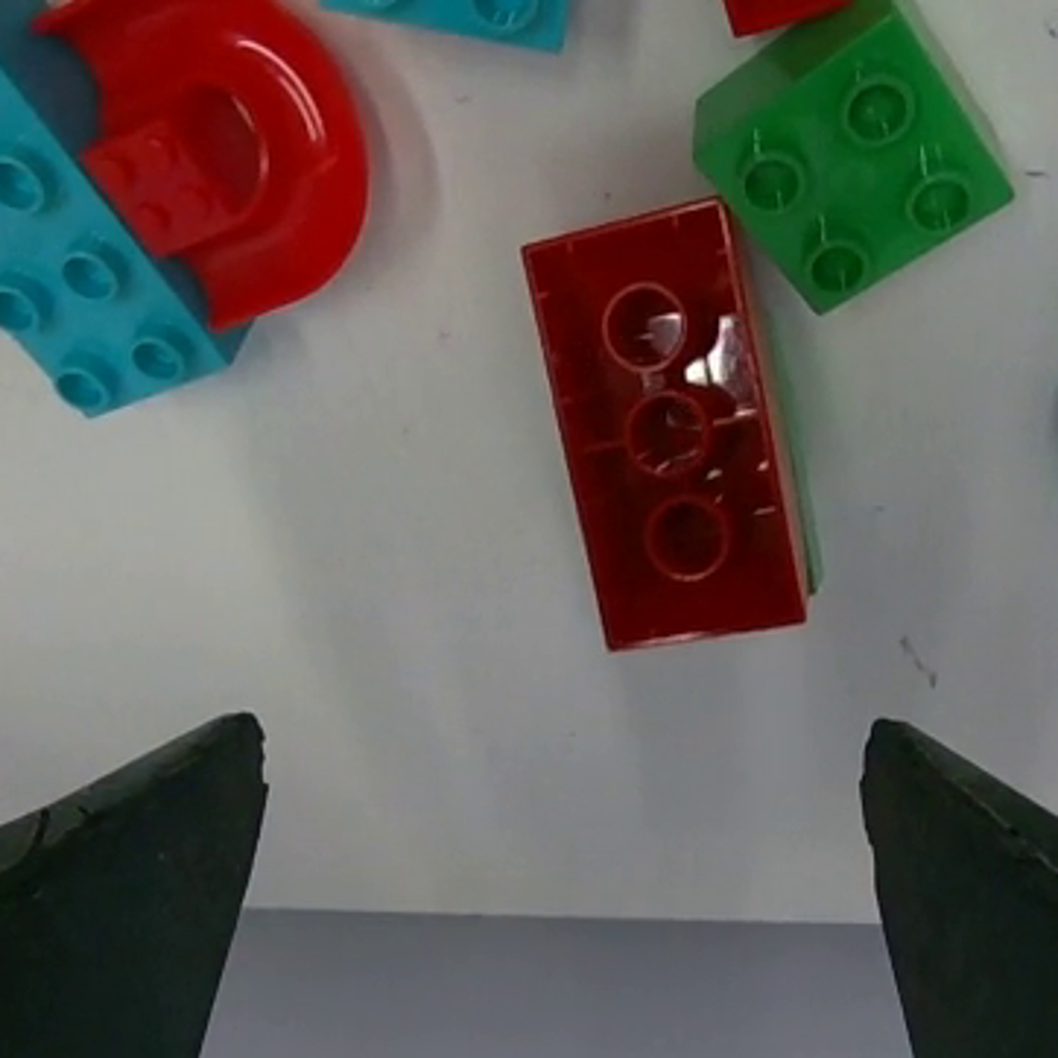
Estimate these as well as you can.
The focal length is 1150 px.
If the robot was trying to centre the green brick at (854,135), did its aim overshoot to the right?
no
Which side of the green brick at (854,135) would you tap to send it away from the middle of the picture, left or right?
left
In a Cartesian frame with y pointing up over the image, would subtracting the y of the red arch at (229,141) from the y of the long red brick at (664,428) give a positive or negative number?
negative
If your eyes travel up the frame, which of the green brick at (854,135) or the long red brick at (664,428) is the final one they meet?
the green brick
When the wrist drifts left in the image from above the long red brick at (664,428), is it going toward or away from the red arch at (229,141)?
toward
